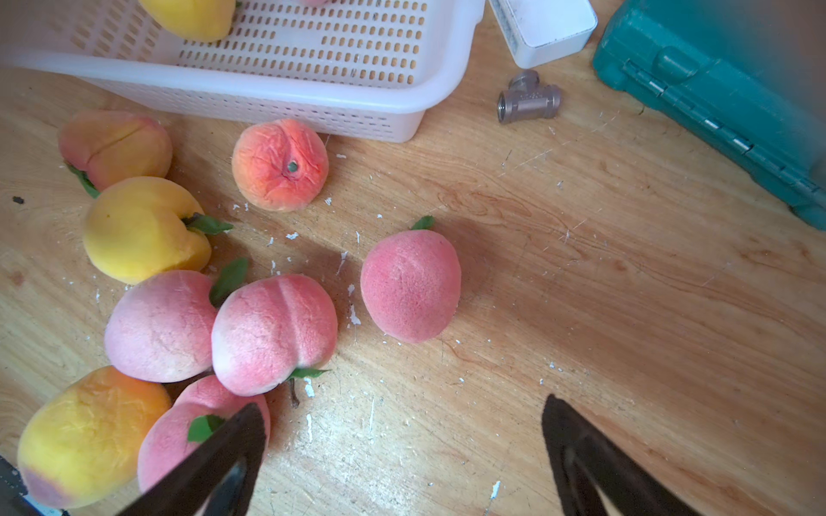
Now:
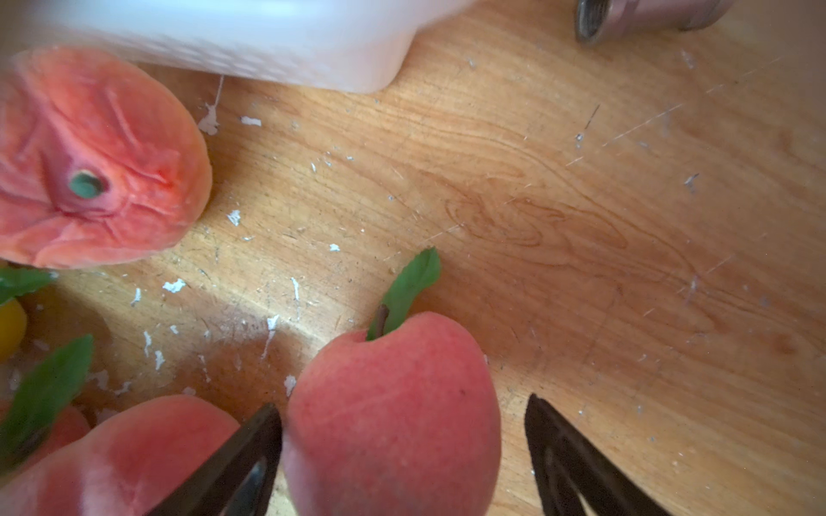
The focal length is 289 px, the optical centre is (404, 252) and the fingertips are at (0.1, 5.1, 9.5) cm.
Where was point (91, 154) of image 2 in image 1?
[298, 154]
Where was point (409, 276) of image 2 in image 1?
[418, 225]
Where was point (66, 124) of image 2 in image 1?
[294, 142]
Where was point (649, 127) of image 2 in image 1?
[537, 159]
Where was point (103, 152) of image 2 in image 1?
[302, 154]
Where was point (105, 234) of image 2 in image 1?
[293, 187]
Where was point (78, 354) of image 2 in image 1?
[241, 265]
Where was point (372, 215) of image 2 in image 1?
[400, 200]
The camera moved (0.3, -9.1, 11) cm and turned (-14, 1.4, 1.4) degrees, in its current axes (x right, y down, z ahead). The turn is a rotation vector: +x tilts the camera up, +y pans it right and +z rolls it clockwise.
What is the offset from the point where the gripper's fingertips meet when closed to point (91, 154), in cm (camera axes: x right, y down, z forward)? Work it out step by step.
Same point in image 1: (298, 154)
Lens distortion: small
Without the rotation = (298, 154) rotated by (14, -1.4, -1.4) degrees = (272, 68)
Shift in x = 272 - 91 = 181 px
Pixels from centre = 272 - 404 = -132 px
Depth = (focal length · move right - pixels from centre · move ahead) / shift = (289 · 0.3 - (-132) · 11) / 181 = (86.7 - (-1452)) / 181 = 1538.7 / 181 = 8.5 cm
Right of the camera ≈ -9.2 cm
Down from the camera ≈ -2.7 cm
From the fingertips = (right, down, depth) - fingertips = (-9.2, -2.7, 8.5) - (0.1, 5.1, 9.5) = (-9.3, -7.8, -1.0) cm
Would the fingertips close on that exact spot? no
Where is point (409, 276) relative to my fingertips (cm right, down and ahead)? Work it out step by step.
Same point in image 1: (418, 225)
Lens distortion: small
Without the rotation = (418, 225) rotated by (14, -1.4, -1.4) degrees = (410, 150)
Shift in y = 150 - 276 = -126 px
Pixels from centre = 150 - 252 = -102 px
Depth = (focal length · move down - pixels from centre · move ahead) / shift = (289 · (-9.1) - (-102) · 11) / (-126) = (-2629.9 - (-1122)) / (-126) = -1507.9 / (-126) = 12.0 cm
Right of the camera = (x - centre x) · depth / focal length = (409 - 404) · 12.0 / 289 = 0.2 cm
Down from the camera = (y - centre y) · depth / focal length = (276 - 252) · 12.0 / 289 = 1.0 cm
From the fingertips = (right, down, depth) - fingertips = (0.2, 1.0, 12.0) - (0.1, 5.1, 9.5) = (0.1, -4.1, 2.5) cm
Would the fingertips close on that exact spot? no
